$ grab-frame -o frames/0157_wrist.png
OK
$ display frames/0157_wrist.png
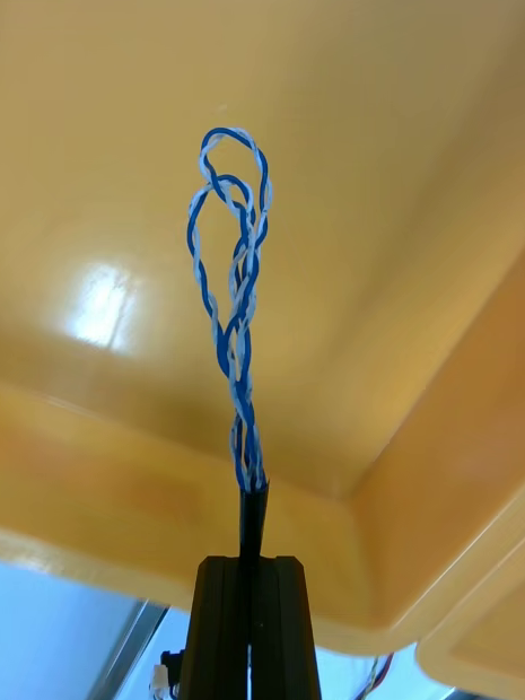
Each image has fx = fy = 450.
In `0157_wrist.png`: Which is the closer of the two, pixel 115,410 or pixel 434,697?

Pixel 115,410.

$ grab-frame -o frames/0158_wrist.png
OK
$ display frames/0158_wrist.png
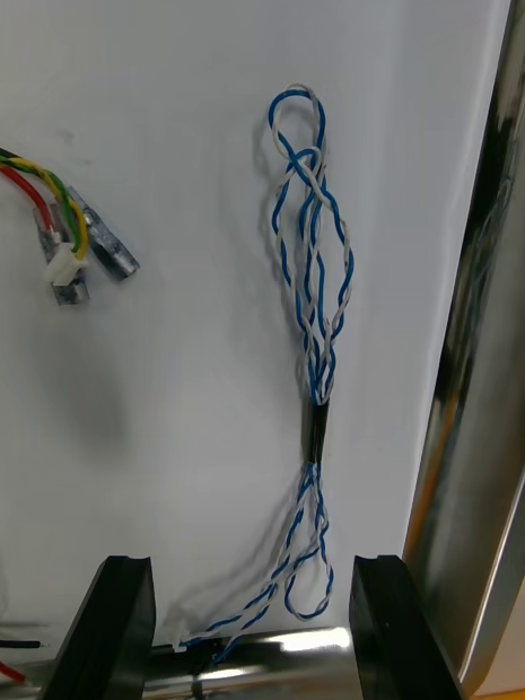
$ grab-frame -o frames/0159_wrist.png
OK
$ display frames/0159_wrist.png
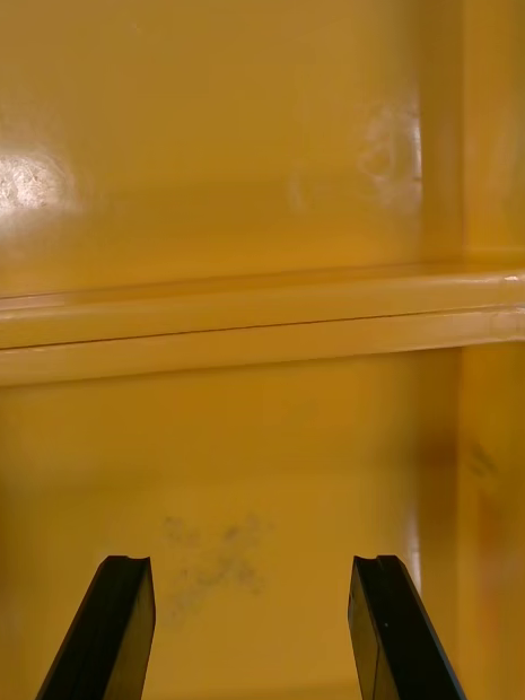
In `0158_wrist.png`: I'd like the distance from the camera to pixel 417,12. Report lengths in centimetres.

Around 9.8 cm.

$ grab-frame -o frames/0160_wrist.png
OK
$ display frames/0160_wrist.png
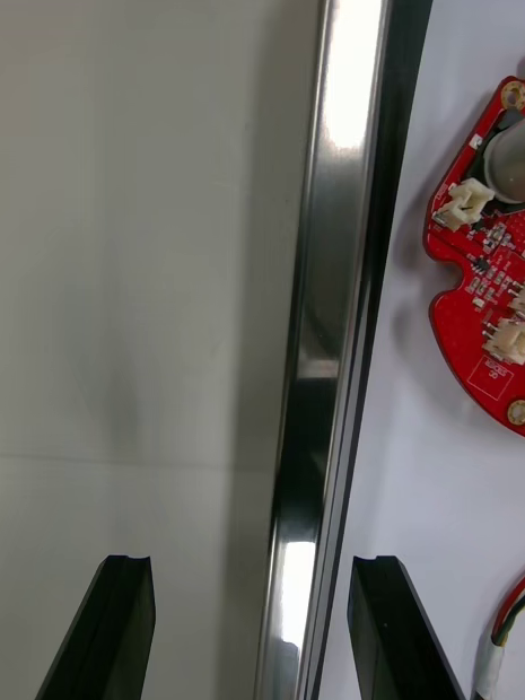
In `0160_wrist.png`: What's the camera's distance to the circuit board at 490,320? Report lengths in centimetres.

Around 9.8 cm.

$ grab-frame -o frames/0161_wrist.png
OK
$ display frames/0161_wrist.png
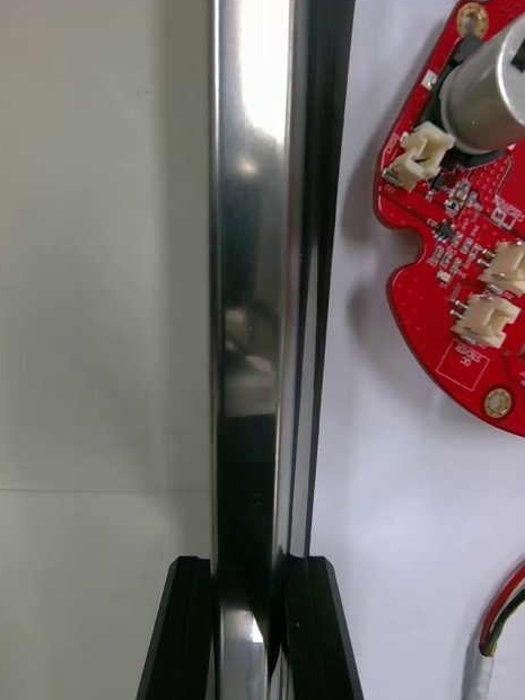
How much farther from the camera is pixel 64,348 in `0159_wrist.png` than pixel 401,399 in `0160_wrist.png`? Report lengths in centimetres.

6.2 cm.

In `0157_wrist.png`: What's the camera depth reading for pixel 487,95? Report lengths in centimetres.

Around 14.8 cm.

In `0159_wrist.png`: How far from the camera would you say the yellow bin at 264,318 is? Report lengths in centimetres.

Around 18.2 cm.

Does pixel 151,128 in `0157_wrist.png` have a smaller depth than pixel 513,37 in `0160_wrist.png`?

No.

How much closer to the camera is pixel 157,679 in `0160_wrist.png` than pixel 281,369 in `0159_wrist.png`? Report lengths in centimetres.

10.2 cm.

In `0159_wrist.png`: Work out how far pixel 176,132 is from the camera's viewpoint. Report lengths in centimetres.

Around 22.8 cm.

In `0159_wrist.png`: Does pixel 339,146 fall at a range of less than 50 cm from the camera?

Yes.

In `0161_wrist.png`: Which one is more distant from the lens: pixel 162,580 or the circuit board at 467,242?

Pixel 162,580.

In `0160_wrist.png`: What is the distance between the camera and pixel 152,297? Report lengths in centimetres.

Around 11.2 cm.

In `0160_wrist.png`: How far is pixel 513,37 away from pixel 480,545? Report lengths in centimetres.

Around 13.1 cm.

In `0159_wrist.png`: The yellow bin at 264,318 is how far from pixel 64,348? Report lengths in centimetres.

Around 8.2 cm.

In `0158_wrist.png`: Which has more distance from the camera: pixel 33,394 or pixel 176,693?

Pixel 176,693.

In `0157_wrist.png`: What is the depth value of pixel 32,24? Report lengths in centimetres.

Around 13.7 cm.

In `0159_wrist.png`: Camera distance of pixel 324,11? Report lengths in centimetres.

Around 22.2 cm.

